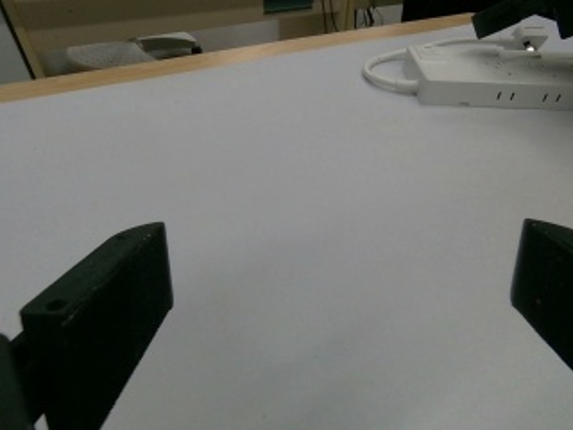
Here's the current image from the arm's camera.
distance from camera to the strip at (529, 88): 34.4cm
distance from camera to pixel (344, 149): 29.9cm
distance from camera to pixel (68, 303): 6.5cm
